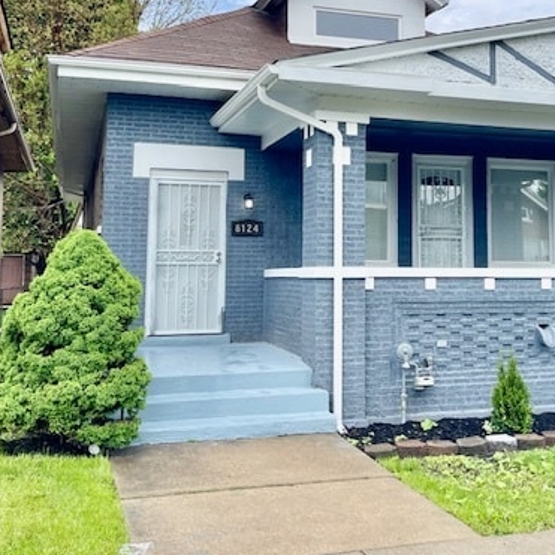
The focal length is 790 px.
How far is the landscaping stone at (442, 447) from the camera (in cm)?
637.5
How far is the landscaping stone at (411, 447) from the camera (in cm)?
631.1
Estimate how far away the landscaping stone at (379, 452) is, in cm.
630.9
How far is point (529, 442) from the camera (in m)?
6.719
